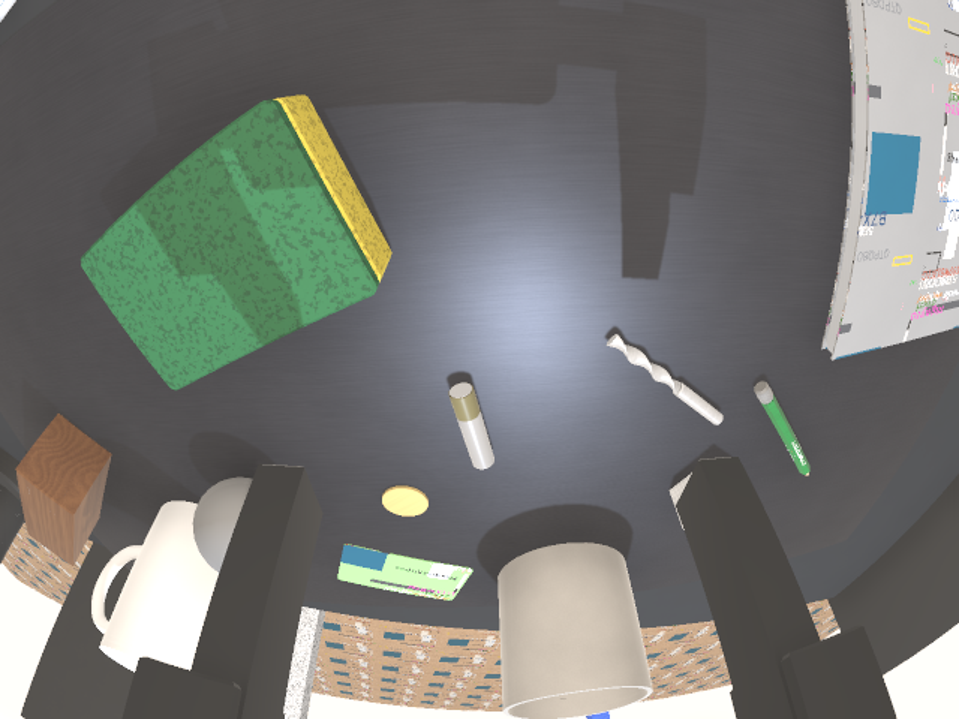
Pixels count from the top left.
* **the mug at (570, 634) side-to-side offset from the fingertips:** right by 4 cm
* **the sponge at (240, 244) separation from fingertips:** 11 cm
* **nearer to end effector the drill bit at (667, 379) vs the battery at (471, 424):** the battery
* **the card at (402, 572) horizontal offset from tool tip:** left by 6 cm
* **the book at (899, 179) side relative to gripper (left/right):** right
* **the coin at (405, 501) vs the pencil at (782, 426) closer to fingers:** the coin
